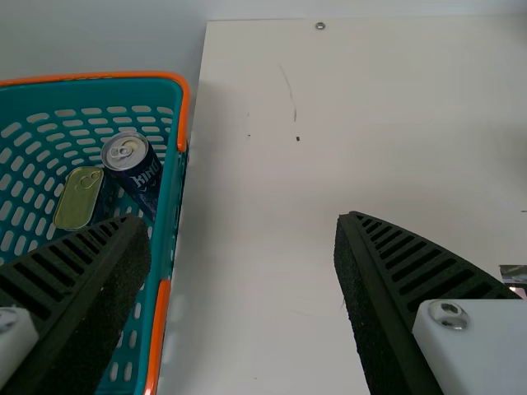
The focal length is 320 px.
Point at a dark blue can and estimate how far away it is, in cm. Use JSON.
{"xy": [128, 156], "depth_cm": 36.3}
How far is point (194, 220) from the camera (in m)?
0.340
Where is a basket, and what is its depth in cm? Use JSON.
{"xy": [58, 119], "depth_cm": 42.9}
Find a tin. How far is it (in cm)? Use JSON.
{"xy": [88, 192], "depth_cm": 46.6}
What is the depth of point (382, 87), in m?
0.415
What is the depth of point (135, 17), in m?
0.482
